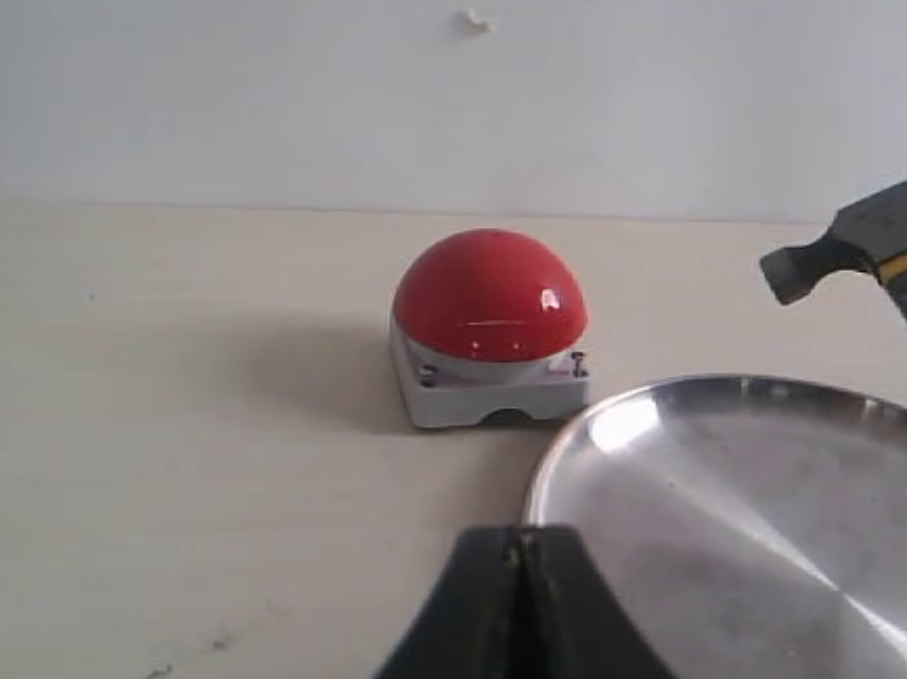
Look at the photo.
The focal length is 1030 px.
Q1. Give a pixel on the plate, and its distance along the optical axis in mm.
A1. column 830, row 585, 412 mm

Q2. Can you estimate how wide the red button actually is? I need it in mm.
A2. 94 mm.

